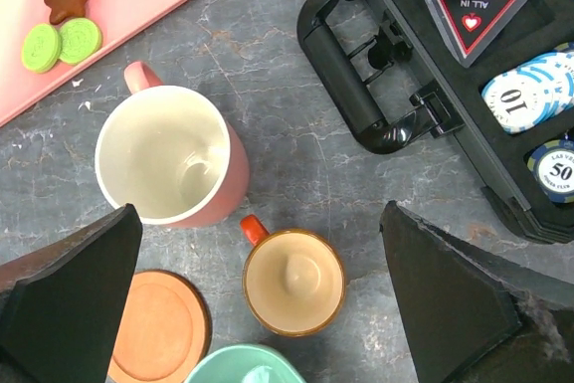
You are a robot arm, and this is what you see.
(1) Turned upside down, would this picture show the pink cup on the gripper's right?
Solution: yes
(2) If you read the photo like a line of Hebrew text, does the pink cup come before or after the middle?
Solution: after
